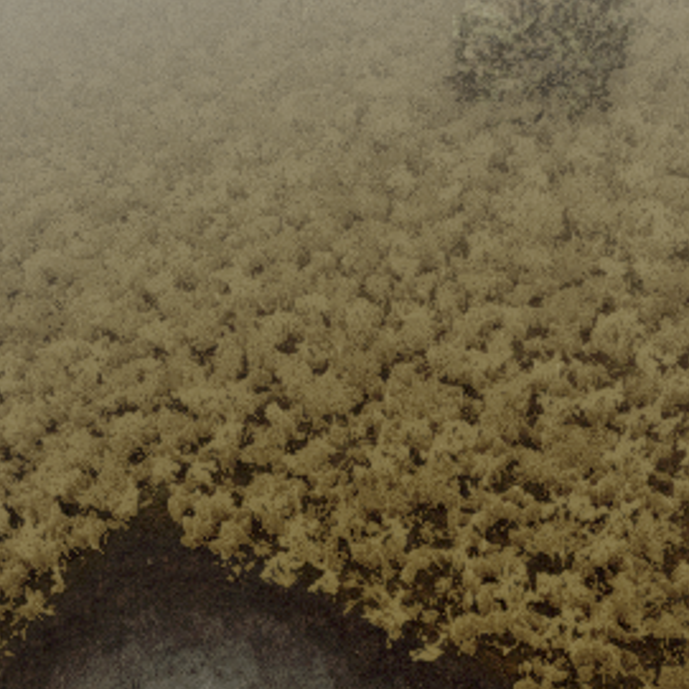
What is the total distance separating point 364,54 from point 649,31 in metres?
5.92

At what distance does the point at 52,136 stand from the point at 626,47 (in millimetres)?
13133

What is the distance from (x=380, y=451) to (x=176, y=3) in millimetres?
19145

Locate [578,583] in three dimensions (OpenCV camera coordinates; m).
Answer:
(2.30, 2.41, 8.68)

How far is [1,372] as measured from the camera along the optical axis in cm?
1367

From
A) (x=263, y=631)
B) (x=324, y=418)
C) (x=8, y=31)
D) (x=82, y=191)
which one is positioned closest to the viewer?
(x=263, y=631)

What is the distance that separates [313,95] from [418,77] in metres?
2.38

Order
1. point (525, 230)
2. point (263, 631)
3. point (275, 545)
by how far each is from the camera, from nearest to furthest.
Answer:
point (263, 631) < point (275, 545) < point (525, 230)

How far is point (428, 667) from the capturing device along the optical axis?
877 centimetres

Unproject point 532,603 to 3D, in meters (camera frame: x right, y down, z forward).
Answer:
(1.94, 2.76, 9.10)

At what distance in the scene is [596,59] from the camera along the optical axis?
15.7 metres

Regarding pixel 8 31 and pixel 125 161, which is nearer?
pixel 125 161

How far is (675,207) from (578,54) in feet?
10.1

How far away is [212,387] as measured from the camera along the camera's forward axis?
1189 centimetres

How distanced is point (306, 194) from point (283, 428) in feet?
17.5

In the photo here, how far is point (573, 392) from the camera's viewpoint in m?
10.9

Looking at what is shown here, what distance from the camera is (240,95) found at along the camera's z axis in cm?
1854

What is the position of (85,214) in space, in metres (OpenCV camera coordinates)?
(-5.45, -2.72, 16.33)

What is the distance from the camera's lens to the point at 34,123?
67.9 feet

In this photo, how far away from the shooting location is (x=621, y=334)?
11.3 meters

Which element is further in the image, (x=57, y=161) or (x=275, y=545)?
(x=57, y=161)

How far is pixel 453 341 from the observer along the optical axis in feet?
38.8

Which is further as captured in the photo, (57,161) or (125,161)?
(57,161)
